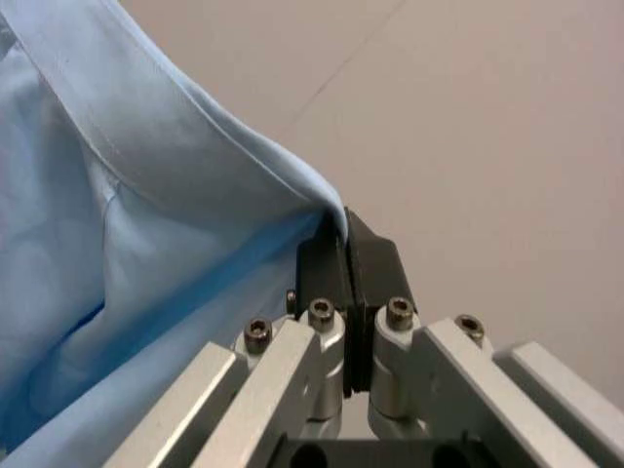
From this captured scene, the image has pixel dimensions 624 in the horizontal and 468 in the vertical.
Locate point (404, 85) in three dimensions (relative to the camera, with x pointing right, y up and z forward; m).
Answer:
(0.153, 0.183, 0.509)

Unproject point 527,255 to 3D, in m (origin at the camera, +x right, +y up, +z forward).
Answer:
(0.328, -0.022, 0.471)

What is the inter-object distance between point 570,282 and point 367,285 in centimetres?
51.4

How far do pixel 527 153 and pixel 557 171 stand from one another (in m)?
0.045

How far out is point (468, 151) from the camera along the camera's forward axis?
490mm

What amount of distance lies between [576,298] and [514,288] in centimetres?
8.5

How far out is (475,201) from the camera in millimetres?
486

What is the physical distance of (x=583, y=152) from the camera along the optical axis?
0.463 m

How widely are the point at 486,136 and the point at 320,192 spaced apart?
461mm

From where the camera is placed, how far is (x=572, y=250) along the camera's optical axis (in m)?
0.462

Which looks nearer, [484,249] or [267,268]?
[267,268]

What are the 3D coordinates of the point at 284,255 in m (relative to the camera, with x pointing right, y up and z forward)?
(-0.011, -0.007, 0.142)

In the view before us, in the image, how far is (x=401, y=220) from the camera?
0.504m

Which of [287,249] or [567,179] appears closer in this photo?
[287,249]

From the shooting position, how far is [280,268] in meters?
0.145

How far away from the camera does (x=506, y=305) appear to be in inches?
18.65

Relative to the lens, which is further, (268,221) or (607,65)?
(607,65)

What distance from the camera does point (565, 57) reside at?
471 millimetres

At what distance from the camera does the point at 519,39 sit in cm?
48.2

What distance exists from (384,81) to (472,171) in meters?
0.175

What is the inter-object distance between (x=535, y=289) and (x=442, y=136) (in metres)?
0.221
